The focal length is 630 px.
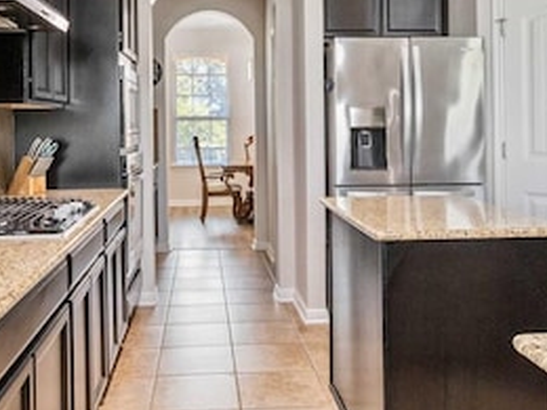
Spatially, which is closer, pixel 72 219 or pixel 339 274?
pixel 72 219

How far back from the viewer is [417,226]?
85.7 inches

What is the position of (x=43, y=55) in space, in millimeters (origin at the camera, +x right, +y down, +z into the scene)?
(-1118, -725, 2920)

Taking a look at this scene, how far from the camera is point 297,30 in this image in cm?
413

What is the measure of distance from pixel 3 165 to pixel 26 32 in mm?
953

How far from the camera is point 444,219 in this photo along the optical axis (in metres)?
2.31

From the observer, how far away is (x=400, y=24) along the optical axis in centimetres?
426

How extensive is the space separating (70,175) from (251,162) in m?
5.35

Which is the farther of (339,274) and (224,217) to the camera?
(224,217)

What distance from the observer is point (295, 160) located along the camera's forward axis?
4.37 m

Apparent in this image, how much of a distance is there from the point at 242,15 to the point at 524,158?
124 inches

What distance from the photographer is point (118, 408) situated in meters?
2.84

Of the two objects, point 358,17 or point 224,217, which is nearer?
point 358,17

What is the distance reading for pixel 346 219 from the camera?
2.55m

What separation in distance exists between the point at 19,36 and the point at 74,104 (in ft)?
2.81

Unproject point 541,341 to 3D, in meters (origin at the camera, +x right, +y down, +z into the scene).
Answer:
(0.44, 0.22, 1.12)

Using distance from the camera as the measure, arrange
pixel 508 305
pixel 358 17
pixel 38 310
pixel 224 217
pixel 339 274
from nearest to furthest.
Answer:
pixel 38 310 → pixel 508 305 → pixel 339 274 → pixel 358 17 → pixel 224 217

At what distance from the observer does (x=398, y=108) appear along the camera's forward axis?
12.6 feet

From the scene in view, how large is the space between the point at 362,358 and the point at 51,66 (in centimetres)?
201

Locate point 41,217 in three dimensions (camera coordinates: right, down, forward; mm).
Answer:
(-812, 40, 2151)

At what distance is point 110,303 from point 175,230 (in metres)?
4.60

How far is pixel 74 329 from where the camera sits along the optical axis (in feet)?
7.03

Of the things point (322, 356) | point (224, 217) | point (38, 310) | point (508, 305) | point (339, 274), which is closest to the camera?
point (38, 310)
